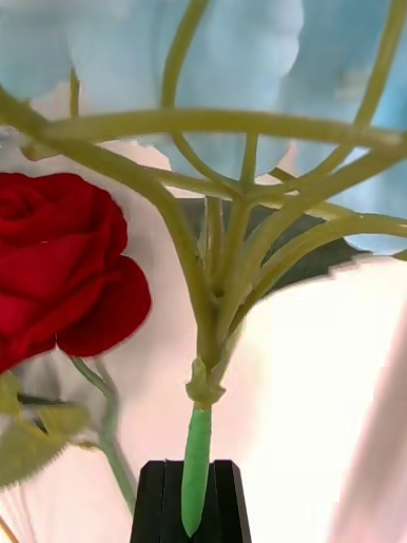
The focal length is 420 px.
What distance is pixel column 3, row 288 from the camera at (mm)? A rough figure will do. Answer: Around 160 millimeters.
What's the range from the camera to pixel column 177, row 376 (mm)? A rough figure will do. Answer: Around 220 millimeters.
What depth does the camera see pixel column 114, row 306 at (mm)? A rough figure will do. Answer: Around 190 millimeters.
Going by depth from the camera, is pixel column 8, row 523 the nearer one relative to pixel column 83, row 270? (yes/no) Answer: No.
I want to know how far pixel column 362, row 505 is from the camera. Use mm. A rough figure will do. Answer: Around 215 millimeters.
I'd like the distance from the camera to pixel column 342, row 486. Use mm. A rough figure will do. Answer: Around 215 millimeters.
I want to know how far pixel column 342, row 486 is from pixel column 114, row 306. Use mm. A rough figure will do. Answer: Around 148 millimeters.
